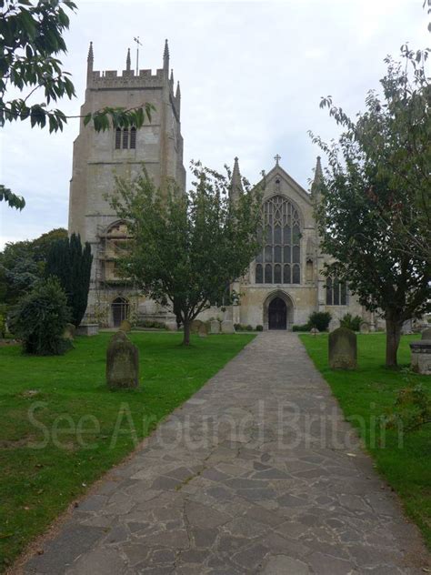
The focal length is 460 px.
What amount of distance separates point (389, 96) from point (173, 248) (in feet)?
46.5

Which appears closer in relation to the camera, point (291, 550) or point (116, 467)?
point (291, 550)

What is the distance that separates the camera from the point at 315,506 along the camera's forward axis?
428 centimetres

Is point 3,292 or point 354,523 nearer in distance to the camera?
point 354,523

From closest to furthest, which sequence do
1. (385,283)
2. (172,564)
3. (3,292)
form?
(172,564) → (385,283) → (3,292)

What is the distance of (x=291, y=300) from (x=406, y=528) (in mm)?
39836

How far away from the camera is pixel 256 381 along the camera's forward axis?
452 inches

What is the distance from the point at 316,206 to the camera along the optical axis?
621 inches

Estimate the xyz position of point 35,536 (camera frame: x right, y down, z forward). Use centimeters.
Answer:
(-144, 199, 368)

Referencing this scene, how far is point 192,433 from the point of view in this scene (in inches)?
265

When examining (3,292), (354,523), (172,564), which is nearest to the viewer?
(172,564)

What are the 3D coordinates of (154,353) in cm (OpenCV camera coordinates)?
(-242, 260, 1814)

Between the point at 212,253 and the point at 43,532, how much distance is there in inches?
660

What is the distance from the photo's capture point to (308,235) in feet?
145

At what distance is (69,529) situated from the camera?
3832mm

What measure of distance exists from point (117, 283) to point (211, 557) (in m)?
38.1

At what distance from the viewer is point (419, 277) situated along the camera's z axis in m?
14.1

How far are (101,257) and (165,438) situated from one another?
117ft

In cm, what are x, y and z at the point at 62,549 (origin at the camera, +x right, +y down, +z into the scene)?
(-117, 200, 351)

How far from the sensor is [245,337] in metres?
30.0

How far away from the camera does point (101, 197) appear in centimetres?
4062

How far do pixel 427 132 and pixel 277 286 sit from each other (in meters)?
38.6

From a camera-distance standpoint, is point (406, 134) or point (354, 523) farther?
point (406, 134)
